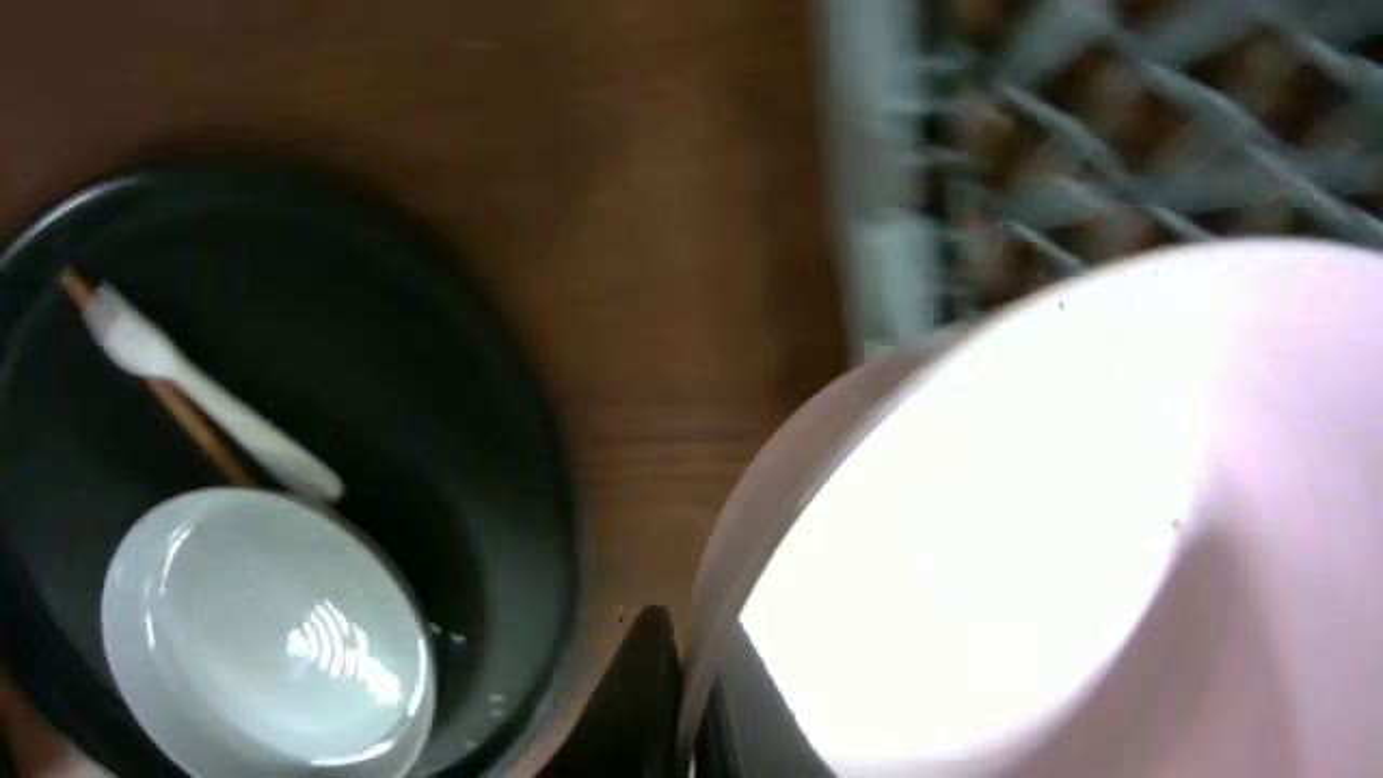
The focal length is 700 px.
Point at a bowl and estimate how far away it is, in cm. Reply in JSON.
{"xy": [262, 623], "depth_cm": 37.6}
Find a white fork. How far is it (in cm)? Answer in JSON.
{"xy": [141, 349], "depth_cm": 35.2}
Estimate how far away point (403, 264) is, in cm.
33.5
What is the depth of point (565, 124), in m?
0.320
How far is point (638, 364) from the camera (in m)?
0.332
